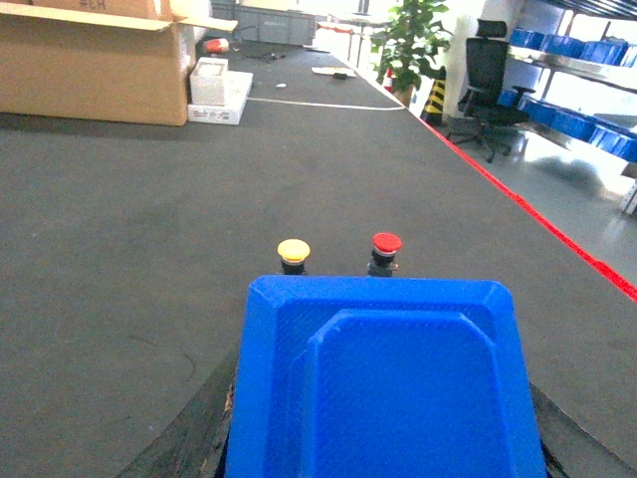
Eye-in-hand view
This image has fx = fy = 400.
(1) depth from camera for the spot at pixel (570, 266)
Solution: ~68.5 cm
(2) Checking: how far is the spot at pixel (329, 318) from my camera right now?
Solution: ~6.7 cm
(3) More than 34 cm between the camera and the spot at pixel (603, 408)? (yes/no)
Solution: yes
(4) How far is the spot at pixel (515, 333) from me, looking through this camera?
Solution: ~7.0 cm
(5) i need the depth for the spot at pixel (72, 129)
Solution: ~95.7 cm
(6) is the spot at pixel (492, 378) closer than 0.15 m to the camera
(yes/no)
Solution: yes
